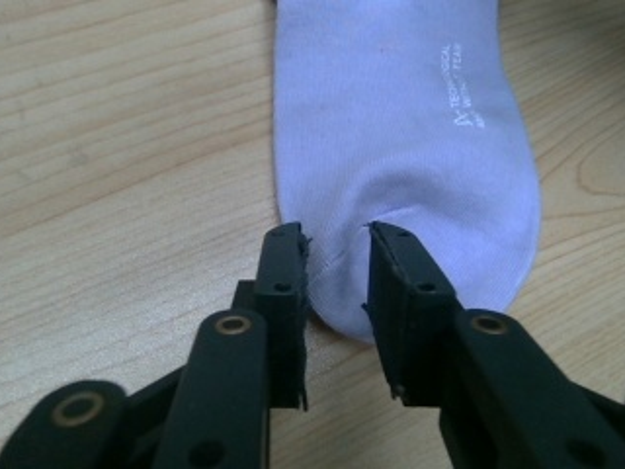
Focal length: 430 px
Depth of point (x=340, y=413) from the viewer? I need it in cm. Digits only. 10.9
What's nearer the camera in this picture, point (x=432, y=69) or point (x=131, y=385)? point (x=131, y=385)
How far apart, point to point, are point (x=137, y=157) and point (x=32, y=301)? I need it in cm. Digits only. 5.0
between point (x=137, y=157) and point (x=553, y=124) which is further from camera point (x=553, y=124)
